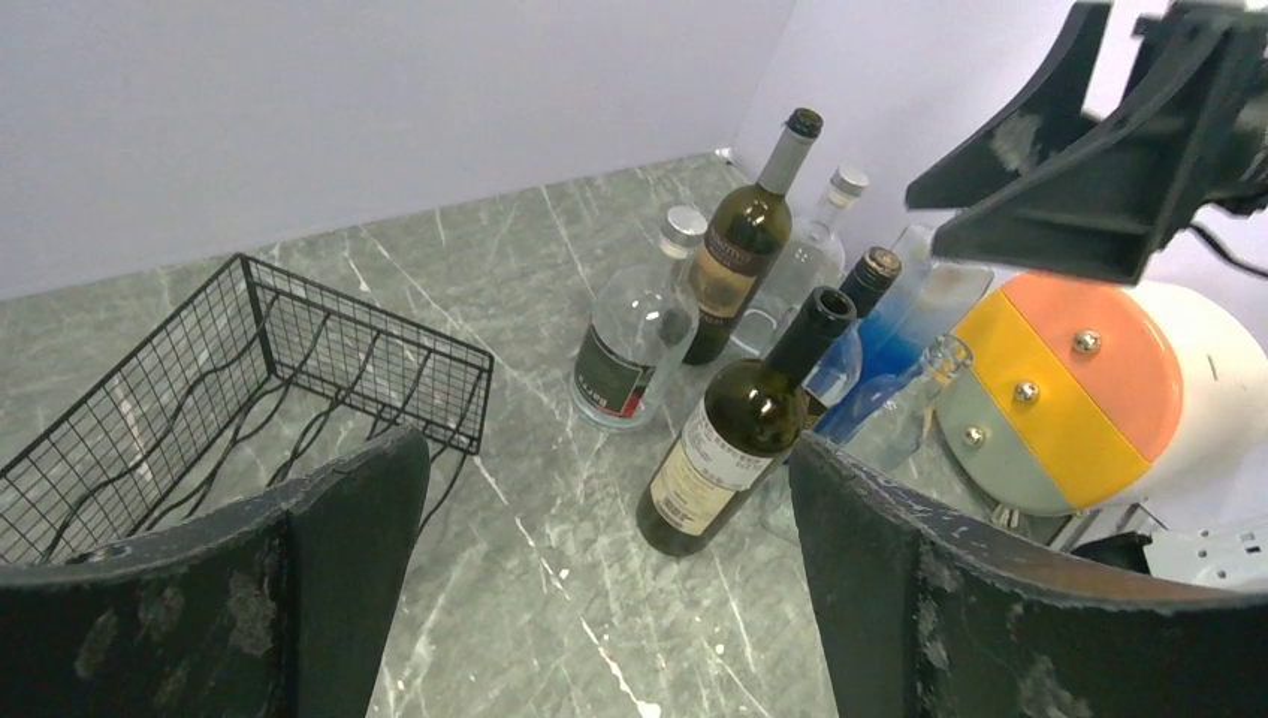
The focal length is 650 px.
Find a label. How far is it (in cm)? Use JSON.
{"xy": [613, 380], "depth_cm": 57.3}
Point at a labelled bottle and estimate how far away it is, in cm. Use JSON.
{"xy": [645, 314], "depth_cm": 54.1}
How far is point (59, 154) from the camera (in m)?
0.499
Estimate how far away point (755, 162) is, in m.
1.048
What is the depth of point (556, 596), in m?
0.520
